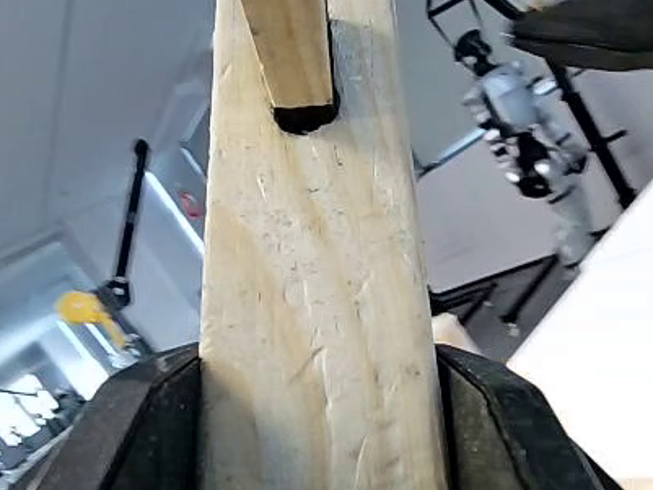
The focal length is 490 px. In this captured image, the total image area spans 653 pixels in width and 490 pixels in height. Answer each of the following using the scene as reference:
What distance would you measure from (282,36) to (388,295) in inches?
1.82

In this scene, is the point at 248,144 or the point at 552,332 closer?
the point at 248,144

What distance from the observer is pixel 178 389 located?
73 mm

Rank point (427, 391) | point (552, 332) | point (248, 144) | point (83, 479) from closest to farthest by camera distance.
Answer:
1. point (83, 479)
2. point (427, 391)
3. point (248, 144)
4. point (552, 332)

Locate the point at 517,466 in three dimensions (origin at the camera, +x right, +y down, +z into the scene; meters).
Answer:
(0.023, 0.026, 0.056)

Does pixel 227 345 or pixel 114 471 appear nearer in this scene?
pixel 114 471

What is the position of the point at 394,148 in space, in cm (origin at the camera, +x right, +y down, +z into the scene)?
(1.3, -1.8, 9.6)

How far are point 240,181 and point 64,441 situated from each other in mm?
53

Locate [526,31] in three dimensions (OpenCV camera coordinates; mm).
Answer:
(59, -61, 154)

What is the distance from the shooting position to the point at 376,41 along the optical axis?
0.11 m

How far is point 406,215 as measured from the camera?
91mm

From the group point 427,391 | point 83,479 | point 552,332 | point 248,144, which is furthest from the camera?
point 552,332

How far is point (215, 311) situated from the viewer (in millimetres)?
85

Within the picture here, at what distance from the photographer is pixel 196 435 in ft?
0.25

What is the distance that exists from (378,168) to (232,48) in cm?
4.0

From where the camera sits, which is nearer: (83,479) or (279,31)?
(83,479)

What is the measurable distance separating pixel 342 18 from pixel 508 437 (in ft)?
0.29

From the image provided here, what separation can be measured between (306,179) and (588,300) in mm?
719

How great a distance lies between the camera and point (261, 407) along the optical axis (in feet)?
0.25

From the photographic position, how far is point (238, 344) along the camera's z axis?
82mm

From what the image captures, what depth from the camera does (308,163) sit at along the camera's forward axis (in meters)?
0.10

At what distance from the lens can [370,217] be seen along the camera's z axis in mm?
91

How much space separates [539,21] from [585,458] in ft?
0.45
